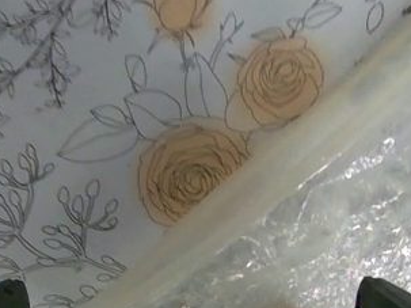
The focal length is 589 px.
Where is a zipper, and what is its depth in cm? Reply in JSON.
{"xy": [346, 106], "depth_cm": 18.9}
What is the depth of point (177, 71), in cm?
17.9
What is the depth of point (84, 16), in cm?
17.0
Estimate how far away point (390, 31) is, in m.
0.181
